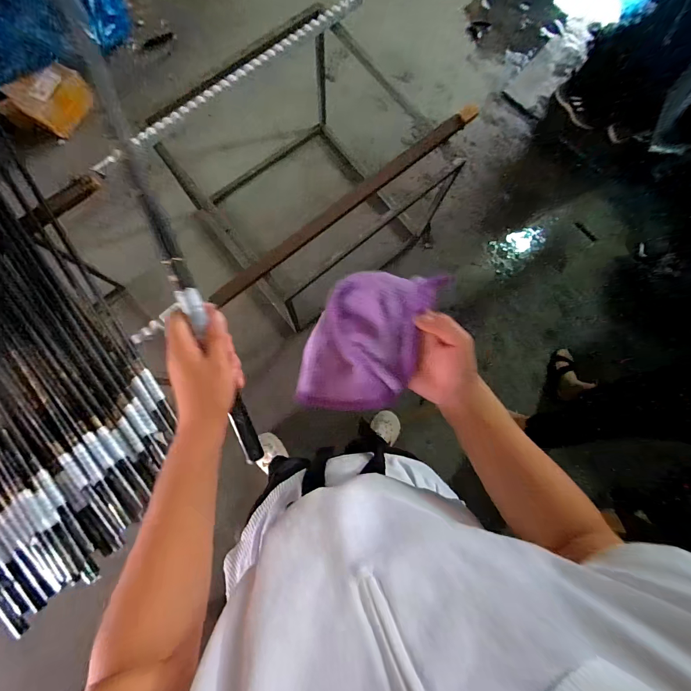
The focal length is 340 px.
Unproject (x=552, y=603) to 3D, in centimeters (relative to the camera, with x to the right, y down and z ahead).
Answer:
(12.7, 15.7, 20.7)

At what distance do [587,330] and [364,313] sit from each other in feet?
2.603

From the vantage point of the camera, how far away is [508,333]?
4.055 ft

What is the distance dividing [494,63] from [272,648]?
2121 millimetres

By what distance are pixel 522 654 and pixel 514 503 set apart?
20.0 centimetres

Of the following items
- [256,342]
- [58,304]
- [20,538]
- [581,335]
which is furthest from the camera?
[256,342]

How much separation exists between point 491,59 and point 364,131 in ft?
2.223

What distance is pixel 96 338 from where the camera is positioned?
0.775m

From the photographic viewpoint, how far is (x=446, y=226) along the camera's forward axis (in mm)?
1502

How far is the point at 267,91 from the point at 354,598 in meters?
1.711

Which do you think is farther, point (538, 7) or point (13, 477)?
point (538, 7)

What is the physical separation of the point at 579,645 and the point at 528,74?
6.733ft

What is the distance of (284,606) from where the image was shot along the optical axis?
23.6 centimetres

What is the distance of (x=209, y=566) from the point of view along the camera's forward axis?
326 mm

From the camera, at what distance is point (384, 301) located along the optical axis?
1.097 ft

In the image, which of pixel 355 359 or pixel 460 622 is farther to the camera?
pixel 355 359

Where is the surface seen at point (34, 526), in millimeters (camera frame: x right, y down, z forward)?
(-610, 355, 665)

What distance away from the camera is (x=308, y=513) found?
0.332m

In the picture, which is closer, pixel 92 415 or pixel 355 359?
pixel 355 359

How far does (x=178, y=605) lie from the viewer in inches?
11.82

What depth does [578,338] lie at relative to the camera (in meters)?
0.909

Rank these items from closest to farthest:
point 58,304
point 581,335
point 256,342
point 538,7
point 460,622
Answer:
point 460,622
point 58,304
point 581,335
point 256,342
point 538,7

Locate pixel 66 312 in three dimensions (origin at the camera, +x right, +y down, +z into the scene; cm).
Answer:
(-64.3, -7.7, 78.0)
